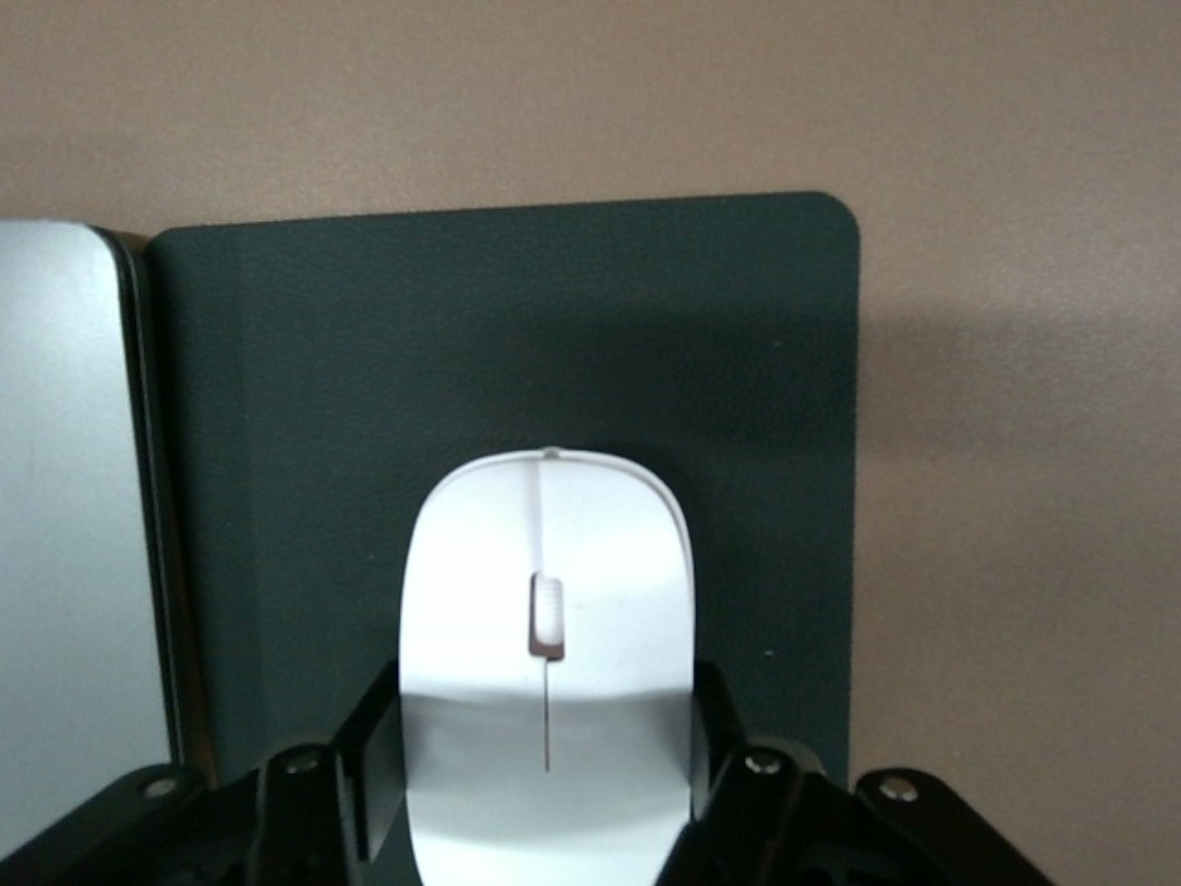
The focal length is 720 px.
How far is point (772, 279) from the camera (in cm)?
15.7
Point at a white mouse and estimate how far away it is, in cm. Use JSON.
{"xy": [547, 637], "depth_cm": 14.2}
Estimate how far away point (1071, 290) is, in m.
0.16
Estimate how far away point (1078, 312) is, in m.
0.16
